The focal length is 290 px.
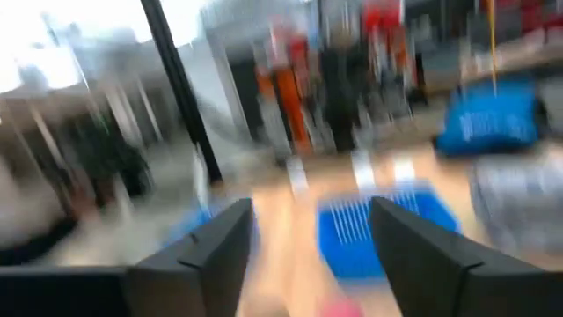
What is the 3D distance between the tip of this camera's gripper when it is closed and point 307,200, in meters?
0.469

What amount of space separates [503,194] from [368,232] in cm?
17.0

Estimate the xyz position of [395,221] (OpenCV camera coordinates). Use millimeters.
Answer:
(34, 18, 86)

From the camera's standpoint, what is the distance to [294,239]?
1.481 feet

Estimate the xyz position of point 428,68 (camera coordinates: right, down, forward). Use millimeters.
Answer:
(1031, -646, 1996)

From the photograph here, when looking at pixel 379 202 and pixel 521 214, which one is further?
pixel 521 214

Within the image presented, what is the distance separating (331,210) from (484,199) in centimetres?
18.2

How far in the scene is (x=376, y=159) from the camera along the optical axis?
0.670 metres

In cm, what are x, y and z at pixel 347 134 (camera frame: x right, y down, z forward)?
(16.2, -6.5, 71.3)

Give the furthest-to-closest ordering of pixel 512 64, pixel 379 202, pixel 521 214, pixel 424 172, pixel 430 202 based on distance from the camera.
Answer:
pixel 512 64, pixel 424 172, pixel 430 202, pixel 521 214, pixel 379 202

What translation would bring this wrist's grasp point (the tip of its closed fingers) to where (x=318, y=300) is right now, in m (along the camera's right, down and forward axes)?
(0.030, 0.140, 0.213)

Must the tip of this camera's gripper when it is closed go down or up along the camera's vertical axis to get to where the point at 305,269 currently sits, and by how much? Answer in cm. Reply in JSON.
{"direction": "down", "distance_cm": 12.5}

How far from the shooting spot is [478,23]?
8.672 feet

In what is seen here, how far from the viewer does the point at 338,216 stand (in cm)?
40.8

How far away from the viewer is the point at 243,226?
0.088 m

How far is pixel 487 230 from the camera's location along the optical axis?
13.37 inches

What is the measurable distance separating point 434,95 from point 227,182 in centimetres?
319.8

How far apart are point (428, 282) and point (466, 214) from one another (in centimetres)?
39.0

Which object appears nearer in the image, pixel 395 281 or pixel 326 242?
pixel 395 281

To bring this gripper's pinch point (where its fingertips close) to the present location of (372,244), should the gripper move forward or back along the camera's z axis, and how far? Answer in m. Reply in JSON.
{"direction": "forward", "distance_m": 0.191}

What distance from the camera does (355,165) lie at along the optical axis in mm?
523

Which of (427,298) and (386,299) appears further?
(386,299)

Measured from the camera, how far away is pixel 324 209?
0.406 m

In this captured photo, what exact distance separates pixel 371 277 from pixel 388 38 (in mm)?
2170

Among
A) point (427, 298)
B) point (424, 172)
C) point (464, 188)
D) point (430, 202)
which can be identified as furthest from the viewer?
point (424, 172)

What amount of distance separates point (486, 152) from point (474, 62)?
6.543 ft

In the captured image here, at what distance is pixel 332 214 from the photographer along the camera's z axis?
1.340 feet
